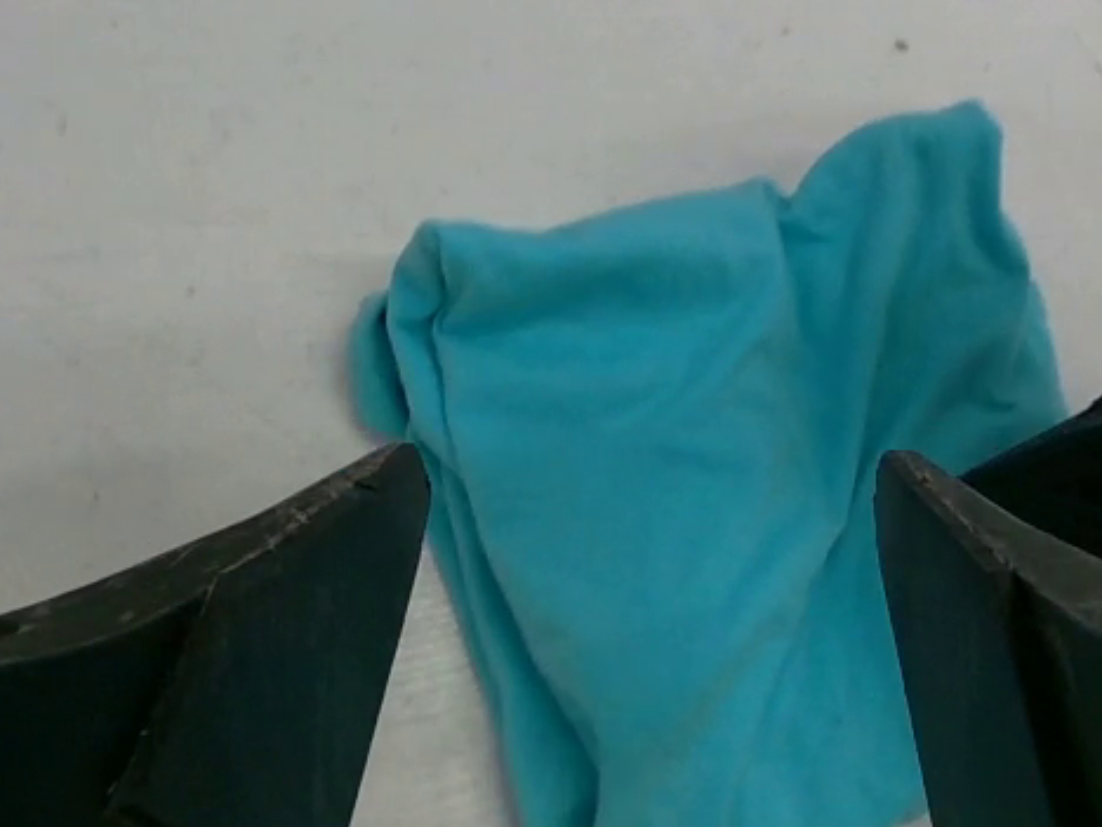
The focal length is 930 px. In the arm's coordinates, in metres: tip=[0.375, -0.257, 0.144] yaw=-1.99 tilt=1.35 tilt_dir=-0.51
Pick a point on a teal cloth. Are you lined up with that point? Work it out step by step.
Teal cloth: at (653, 397)
Where the gripper would land, going straight down: (521, 592)
Offset right in the picture ≈ 0.031 m
Offset up in the picture ≈ 0.055 m
Picture right, in the arm's axes = (cos(yaw), sin(yaw)) = (cos(-1.99), sin(-1.99)) = (-0.407, -0.913)
Picture up, in the arm's axes = (-sin(yaw), cos(yaw)) = (0.913, -0.407)
Move = offset right × picture right + offset up × picture up = 0.031 × (-0.407, -0.913) + 0.055 × (0.913, -0.407) = (0.038, -0.051) m
Target = tip + move = (0.375, -0.257) + (0.038, -0.051) = (0.413, -0.308) m
Length of the move = √(0.038² + (-0.051)²) = 0.064 m
Lined up (within 0.02 m)? 0.064 ≥ 0.02, so no
